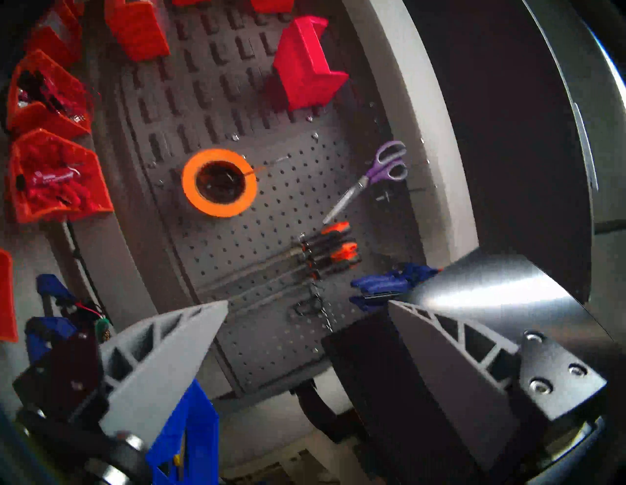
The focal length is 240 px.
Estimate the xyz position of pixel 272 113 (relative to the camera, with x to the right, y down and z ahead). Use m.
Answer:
(-0.069, -0.241, 0.436)

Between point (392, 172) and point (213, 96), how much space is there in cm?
36.3

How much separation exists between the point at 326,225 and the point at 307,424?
58.9 centimetres

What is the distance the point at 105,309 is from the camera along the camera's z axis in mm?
358

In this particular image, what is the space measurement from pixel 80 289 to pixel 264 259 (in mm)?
370

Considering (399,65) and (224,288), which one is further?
(399,65)

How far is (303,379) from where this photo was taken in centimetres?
48.7

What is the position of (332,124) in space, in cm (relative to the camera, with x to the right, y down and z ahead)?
(4.8, -23.7, 47.3)

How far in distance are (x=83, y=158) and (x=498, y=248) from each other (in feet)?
2.232

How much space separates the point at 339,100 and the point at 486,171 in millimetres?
385

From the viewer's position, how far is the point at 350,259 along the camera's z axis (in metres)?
0.479

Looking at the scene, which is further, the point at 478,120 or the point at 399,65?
the point at 399,65

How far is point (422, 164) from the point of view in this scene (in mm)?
686

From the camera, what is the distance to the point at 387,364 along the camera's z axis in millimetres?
277

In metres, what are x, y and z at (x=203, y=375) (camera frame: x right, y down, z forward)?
(-0.222, 0.285, 0.467)

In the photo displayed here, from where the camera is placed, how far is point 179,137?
15.45 inches

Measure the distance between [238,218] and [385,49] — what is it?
0.649 m

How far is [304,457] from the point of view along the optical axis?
0.593 metres

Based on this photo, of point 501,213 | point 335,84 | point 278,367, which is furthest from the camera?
point 501,213

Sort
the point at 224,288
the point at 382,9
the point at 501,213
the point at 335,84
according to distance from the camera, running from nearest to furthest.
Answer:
1. the point at 335,84
2. the point at 224,288
3. the point at 501,213
4. the point at 382,9

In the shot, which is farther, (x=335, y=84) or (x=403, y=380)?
(x=335, y=84)

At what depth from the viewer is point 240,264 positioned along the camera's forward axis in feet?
1.447

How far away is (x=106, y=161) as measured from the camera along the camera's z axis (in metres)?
0.364
